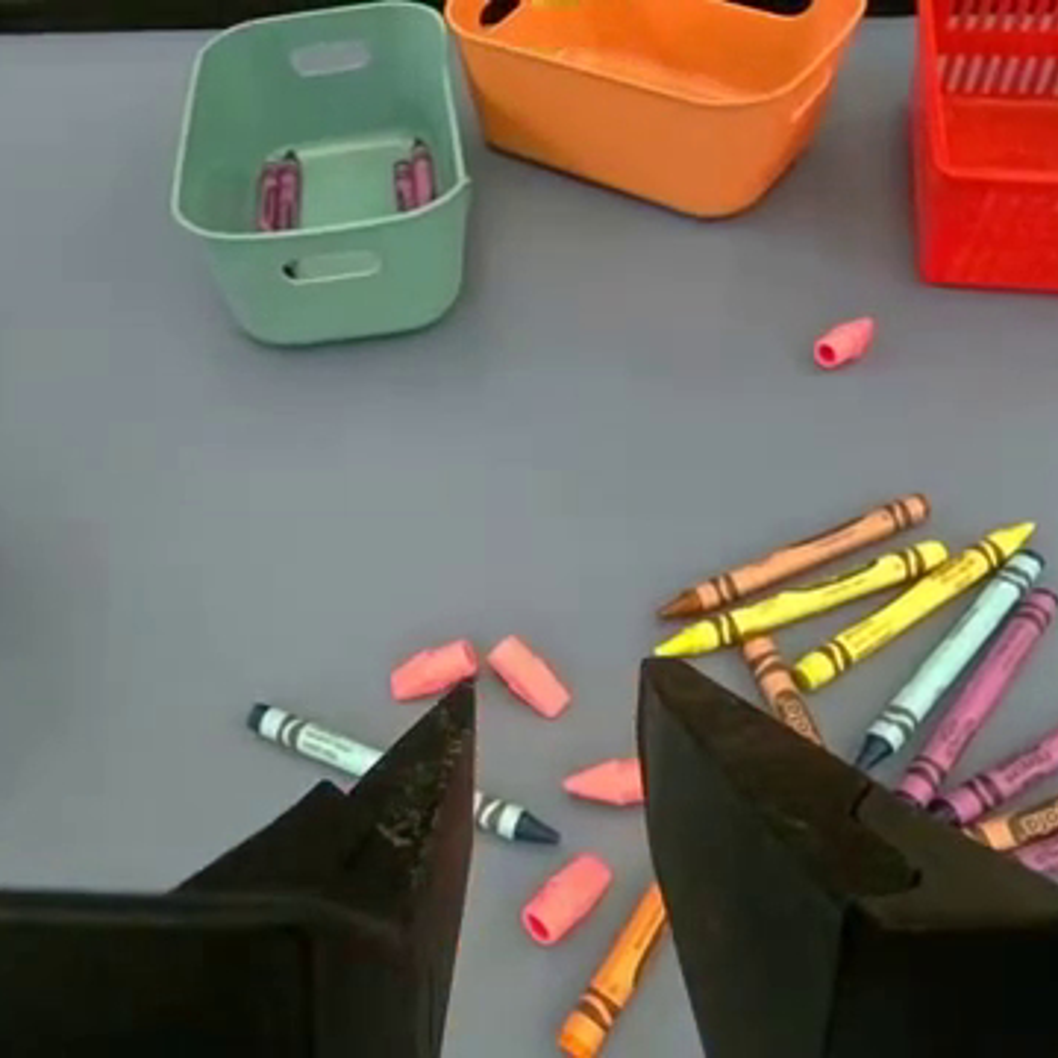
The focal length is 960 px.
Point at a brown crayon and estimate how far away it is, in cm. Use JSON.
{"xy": [871, 527], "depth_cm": 28.7}
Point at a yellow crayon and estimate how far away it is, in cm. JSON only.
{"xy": [938, 589], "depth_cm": 27.1}
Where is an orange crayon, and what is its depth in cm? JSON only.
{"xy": [618, 980], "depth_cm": 22.0}
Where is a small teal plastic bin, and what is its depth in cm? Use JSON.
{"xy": [324, 83], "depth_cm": 42.4}
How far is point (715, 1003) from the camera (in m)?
0.08
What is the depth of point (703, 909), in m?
0.08
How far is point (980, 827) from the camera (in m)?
0.23
